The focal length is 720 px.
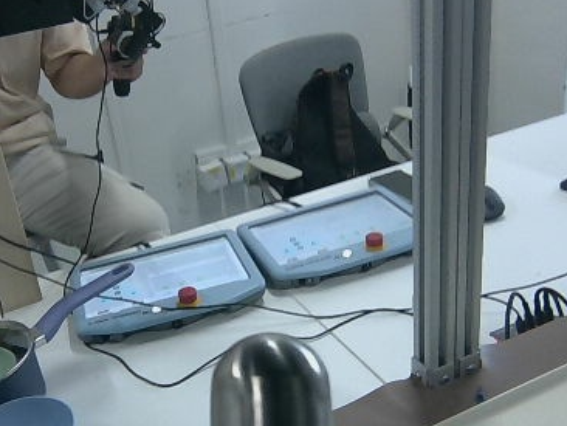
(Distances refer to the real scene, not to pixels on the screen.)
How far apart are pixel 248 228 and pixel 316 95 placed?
0.94m

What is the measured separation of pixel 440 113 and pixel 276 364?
1.774ft

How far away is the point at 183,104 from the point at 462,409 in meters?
2.14

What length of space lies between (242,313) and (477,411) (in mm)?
473

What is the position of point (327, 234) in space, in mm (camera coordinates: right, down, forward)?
(76, 38, 1258)

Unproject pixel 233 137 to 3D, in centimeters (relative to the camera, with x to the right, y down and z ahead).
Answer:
(-19.9, -29.8, 283.3)

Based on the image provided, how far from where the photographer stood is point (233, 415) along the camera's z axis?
12.9 centimetres

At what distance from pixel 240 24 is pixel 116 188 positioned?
140.9 centimetres

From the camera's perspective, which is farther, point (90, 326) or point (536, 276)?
point (536, 276)

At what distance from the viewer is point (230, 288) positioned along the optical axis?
111.7cm

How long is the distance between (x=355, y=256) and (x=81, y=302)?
17.47 inches

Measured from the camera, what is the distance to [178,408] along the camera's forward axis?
0.91m

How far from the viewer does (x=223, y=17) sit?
2644 mm

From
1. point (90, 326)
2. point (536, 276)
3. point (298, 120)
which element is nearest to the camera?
point (90, 326)

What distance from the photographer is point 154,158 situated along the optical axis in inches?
106.46

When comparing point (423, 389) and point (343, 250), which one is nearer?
point (423, 389)

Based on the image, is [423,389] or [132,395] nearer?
[423,389]

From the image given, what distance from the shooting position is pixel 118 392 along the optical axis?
3.128ft

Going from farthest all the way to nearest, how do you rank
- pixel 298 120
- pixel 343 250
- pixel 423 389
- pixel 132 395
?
pixel 298 120 > pixel 343 250 > pixel 132 395 > pixel 423 389

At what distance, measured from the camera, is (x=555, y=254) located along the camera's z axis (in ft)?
3.89

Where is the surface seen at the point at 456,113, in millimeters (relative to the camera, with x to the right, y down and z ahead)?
(150, -86, 646)

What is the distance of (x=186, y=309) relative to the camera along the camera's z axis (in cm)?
108.1

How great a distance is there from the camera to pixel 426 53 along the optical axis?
0.62m
